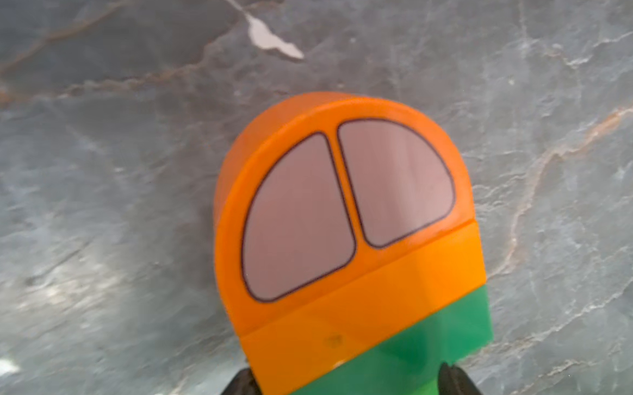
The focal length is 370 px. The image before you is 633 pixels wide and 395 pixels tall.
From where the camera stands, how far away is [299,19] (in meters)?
0.097

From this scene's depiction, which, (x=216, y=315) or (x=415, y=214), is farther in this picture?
(x=216, y=315)

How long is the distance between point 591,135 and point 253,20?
13.7 cm

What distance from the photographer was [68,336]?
10.5 centimetres

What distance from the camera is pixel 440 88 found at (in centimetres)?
11.4

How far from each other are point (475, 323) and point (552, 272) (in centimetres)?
8.2

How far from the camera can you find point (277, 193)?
0.075m

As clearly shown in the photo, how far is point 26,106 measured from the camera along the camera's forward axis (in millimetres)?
88

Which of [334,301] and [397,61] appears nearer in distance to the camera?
[334,301]

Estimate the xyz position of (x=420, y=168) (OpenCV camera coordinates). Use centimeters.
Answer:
(2.4, -0.6, 8.2)

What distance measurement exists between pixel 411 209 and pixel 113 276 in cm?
8.0

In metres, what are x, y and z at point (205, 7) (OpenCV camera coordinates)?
(-0.027, -0.044, 0.091)

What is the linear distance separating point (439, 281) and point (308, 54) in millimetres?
66

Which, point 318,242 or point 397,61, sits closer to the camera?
point 318,242

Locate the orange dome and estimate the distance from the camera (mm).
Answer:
(345, 202), 79 mm

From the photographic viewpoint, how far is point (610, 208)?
15.2 cm

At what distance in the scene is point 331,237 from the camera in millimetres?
80

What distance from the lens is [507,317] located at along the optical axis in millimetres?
151
